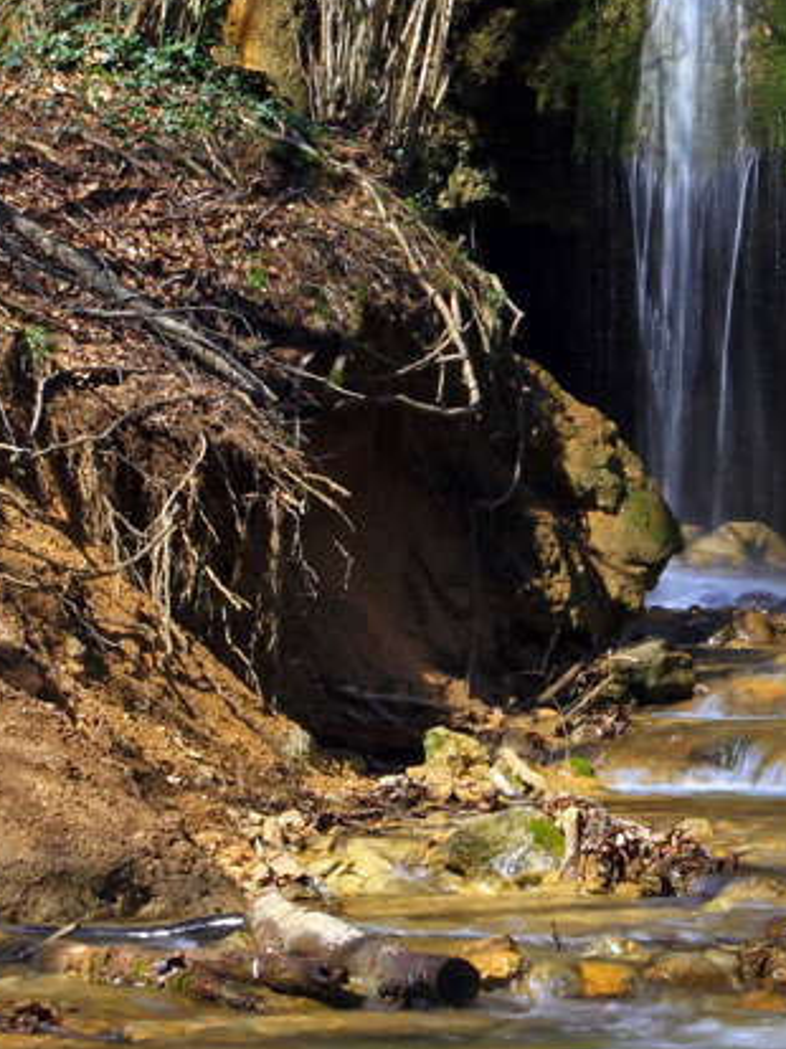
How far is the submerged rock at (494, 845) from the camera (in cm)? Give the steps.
Edges: (438, 846), (564, 846)
True size ≈ 36.0 cm
Size in pixels = 564 - 438 = 126 px
Focal length ≈ 2040 px
Distance from the camera = focal length × true size / size in pixels = 2040 × 36.0 / 126 = 582.9 cm
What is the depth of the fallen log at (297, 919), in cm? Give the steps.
Edges: (248, 903), (353, 949)
True size ≈ 26.4 cm
Size in pixels = √((353 - 248)² + (949 - 903)²) = 115 px
Distance from the camera = focal length × true size / size in pixels = 2040 × 26.4 / 115 = 468.3 cm
